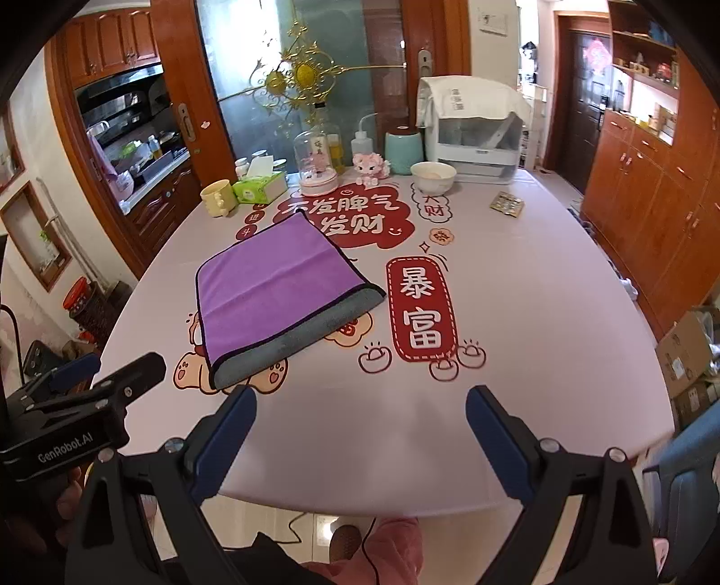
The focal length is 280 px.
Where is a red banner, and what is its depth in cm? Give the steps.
Location: (421, 305)
Endpoints: (390, 313), (451, 304)
Apparent size = √((451 - 390)² + (313 - 304)²) = 62 px
Physical size ≈ 9.7 cm
Distance from the camera = focal length × physical size / apparent size = 280 × 9.7 / 62 = 43.8 cm
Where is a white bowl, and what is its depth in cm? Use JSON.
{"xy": [436, 177], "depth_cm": 59.9}
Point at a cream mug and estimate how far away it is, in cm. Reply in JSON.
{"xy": [218, 198], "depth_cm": 62.5}
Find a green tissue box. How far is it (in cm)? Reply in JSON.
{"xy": [251, 190], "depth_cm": 66.1}
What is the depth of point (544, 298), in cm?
39.9
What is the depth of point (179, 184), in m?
1.466
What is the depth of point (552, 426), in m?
0.270
